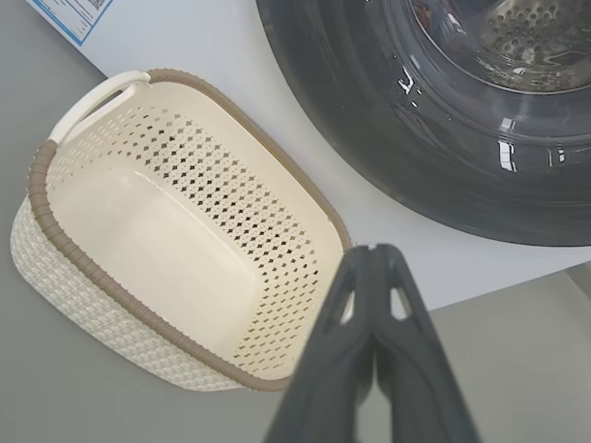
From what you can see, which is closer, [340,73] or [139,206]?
[340,73]

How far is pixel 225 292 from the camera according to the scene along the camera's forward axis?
1.890ft

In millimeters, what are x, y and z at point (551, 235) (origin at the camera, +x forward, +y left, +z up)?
(412, -237, -15)

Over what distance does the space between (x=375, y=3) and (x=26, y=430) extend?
0.429m

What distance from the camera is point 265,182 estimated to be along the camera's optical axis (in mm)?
541

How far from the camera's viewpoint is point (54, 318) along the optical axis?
45.5 centimetres

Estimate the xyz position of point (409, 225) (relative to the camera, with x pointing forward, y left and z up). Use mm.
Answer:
(530, -129, -6)

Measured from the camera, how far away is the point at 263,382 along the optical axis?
0.406m

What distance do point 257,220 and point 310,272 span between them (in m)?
0.087

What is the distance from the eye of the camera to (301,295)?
0.542 m

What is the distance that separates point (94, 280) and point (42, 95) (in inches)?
10.26

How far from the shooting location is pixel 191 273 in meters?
0.559

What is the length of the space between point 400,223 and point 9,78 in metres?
0.422

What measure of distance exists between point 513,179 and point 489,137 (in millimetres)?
44

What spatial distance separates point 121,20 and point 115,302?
28.1 cm

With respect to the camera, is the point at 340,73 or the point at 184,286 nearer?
the point at 340,73

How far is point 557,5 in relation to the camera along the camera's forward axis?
13.00 inches

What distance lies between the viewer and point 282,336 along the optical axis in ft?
1.664

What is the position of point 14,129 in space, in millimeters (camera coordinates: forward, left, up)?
(487, 261, 88)

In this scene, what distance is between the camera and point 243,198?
0.566 meters
